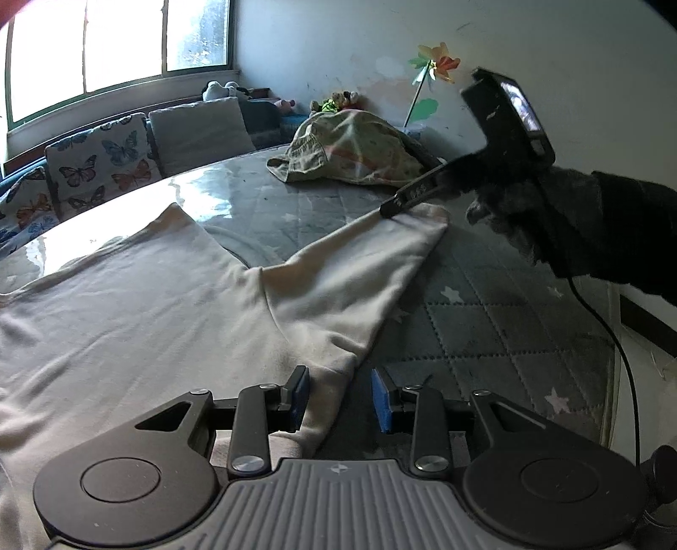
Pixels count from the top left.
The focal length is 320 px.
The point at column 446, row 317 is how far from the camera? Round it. 23 cm.
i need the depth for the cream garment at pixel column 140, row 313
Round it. 21 cm.
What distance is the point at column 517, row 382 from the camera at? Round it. 18 cm.
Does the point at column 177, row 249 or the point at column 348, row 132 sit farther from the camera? The point at column 348, row 132.
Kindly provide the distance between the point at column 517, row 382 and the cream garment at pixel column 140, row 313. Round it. 28 cm.
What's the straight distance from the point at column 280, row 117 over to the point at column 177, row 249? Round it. 206 cm.
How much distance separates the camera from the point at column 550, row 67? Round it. 87 cm.
